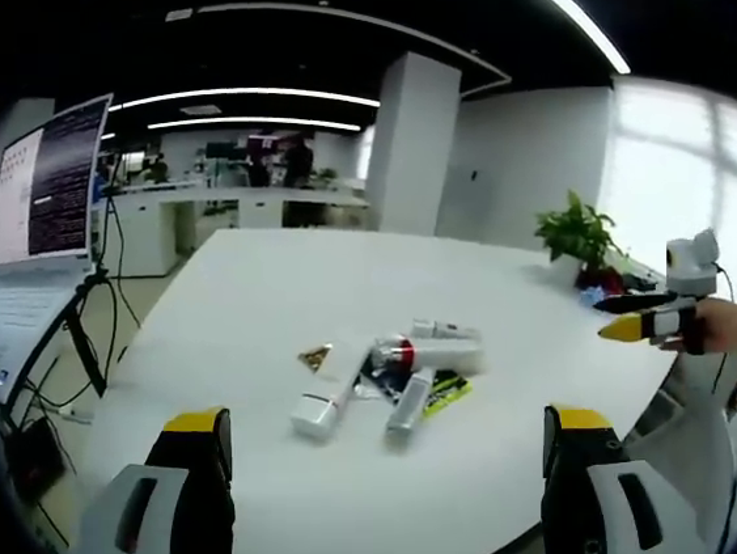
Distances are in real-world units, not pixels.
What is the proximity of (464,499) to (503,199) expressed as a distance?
10.211ft

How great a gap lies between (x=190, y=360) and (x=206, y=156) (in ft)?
18.225

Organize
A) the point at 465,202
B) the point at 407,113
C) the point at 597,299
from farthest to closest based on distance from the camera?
the point at 465,202 > the point at 407,113 > the point at 597,299

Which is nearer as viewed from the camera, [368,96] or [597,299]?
[597,299]

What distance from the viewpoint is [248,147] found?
4191mm

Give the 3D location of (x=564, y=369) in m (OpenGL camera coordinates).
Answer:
(0.358, -0.165, -0.392)

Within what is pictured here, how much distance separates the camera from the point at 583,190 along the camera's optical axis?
1848 millimetres

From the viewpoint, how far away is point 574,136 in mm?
1839

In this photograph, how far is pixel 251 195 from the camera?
2253mm

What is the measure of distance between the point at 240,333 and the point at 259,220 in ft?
6.675

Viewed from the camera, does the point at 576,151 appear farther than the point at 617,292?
Yes

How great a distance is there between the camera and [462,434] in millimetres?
267

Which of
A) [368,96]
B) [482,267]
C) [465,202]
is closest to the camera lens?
[482,267]

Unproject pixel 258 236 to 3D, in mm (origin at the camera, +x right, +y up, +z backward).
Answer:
(-403, 152, -956)

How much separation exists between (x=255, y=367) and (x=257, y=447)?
0.425 feet

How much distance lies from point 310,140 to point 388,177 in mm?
3632

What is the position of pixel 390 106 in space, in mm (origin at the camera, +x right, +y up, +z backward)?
(222, 1862, -2613)

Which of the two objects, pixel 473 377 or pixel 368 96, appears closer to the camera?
pixel 473 377

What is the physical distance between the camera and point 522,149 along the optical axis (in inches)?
95.93

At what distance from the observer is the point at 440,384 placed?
1.137ft

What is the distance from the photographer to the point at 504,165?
269.2 centimetres

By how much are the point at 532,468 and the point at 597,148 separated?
2.706 m

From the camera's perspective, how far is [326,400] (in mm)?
266
